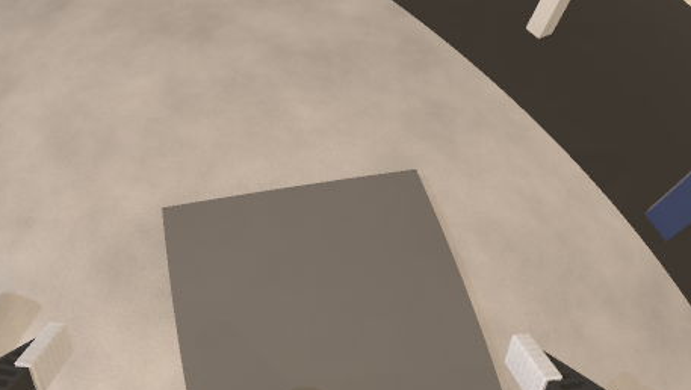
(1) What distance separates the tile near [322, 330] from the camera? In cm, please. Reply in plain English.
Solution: 14.4 cm or so.
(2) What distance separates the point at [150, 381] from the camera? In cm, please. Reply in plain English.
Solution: 12.6 cm or so.
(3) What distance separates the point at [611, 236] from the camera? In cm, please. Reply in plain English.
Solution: 19.7 cm or so.
